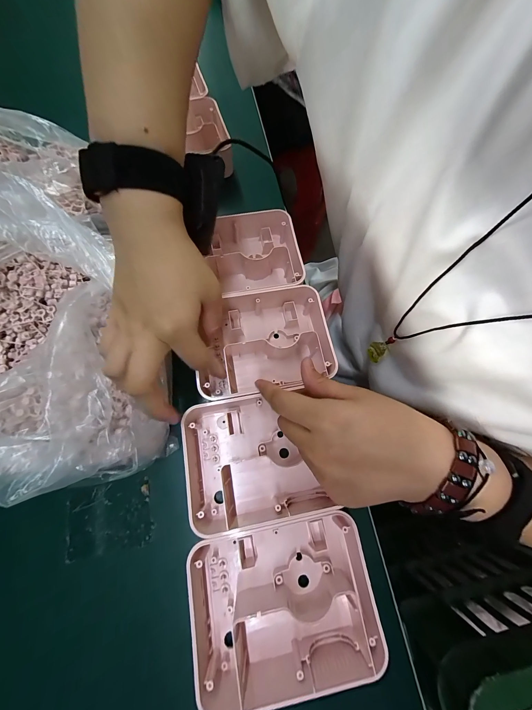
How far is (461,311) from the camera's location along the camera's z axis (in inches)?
6.66

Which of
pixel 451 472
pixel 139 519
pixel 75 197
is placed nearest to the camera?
pixel 451 472

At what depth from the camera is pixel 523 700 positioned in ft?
0.509

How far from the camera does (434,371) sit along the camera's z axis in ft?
0.650

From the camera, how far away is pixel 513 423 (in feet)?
0.522

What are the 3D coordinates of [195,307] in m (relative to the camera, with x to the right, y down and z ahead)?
(-0.049, -0.033, 0.182)

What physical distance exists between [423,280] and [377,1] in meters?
0.148

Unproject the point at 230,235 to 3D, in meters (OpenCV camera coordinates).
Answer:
(-0.041, -0.138, 0.304)

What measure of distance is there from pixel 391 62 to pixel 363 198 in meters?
0.077

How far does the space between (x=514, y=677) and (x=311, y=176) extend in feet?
3.767

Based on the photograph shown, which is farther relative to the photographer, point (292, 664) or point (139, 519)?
point (139, 519)

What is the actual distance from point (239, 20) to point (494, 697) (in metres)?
0.441

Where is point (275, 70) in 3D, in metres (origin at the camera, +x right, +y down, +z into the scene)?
(0.008, -0.235, 0.215)

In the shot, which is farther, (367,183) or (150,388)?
(367,183)

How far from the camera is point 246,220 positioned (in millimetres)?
295

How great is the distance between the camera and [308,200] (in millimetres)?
1016

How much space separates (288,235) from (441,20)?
186mm

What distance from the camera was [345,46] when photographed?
0.157m

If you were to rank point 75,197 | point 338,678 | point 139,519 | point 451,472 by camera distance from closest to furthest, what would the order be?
point 451,472 → point 338,678 → point 139,519 → point 75,197

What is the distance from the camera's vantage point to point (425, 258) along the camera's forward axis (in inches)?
6.55

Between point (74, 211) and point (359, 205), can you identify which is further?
point (74, 211)

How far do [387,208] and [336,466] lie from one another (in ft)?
0.595

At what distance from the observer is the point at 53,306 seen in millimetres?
259
